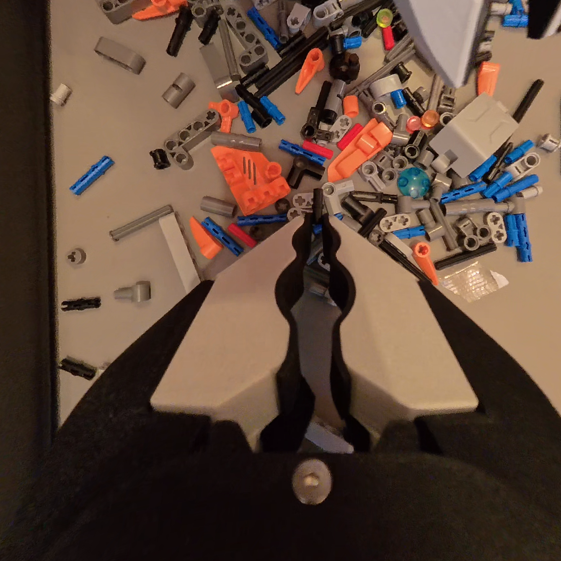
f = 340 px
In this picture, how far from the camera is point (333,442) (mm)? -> The depth is 161 millimetres.
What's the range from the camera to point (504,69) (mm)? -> Depth: 153 millimetres.
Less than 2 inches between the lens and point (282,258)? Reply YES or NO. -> NO
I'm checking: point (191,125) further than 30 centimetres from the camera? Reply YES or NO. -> NO
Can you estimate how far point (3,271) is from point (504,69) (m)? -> Looks like 0.260 metres.
